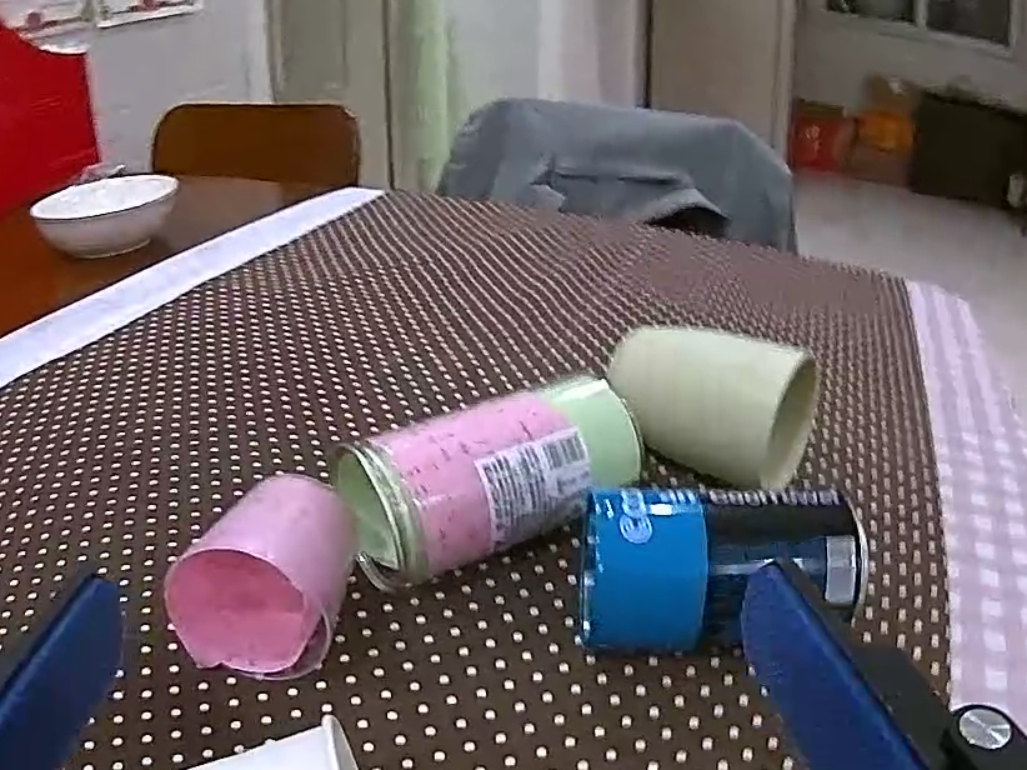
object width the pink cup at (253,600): 61mm
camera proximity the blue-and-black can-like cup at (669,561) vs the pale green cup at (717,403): the blue-and-black can-like cup
